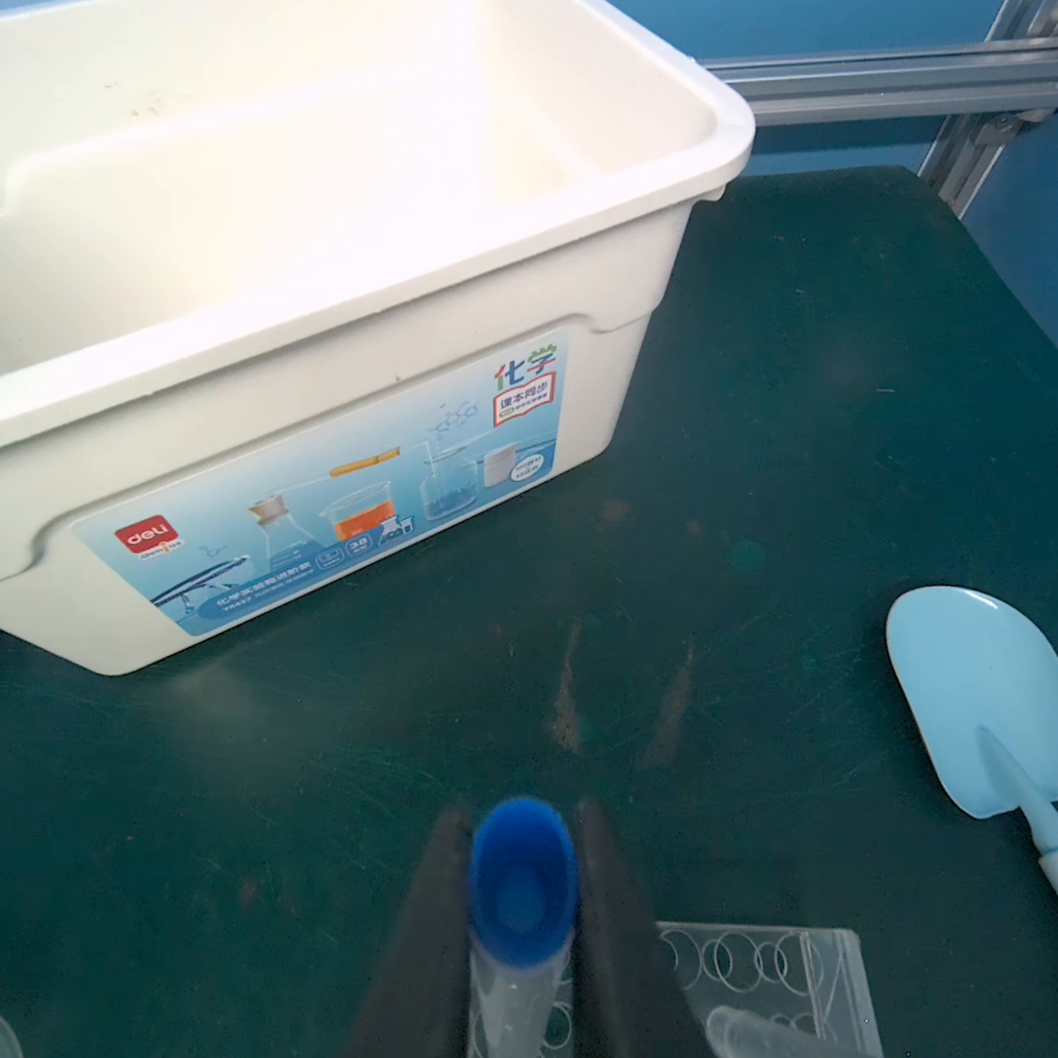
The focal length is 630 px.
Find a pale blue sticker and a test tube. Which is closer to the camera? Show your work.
Pale blue sticker: at (255, 529), depth ≈ 23.9 cm
Test tube: at (524, 857), depth ≈ 7.9 cm
Comparison: 7.9 < 23.9
Closer: test tube
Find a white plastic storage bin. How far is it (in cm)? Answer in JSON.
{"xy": [124, 299], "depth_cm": 34.7}
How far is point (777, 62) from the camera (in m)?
0.41
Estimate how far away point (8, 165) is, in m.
0.29
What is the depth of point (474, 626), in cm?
29.7
